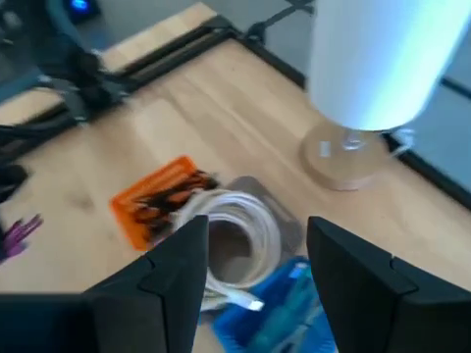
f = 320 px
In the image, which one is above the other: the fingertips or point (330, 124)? point (330, 124)
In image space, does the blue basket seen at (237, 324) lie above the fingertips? no
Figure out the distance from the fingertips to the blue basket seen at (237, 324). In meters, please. 0.375 m
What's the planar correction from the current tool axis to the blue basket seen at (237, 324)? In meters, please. 0.002 m to the left / 0.289 m down
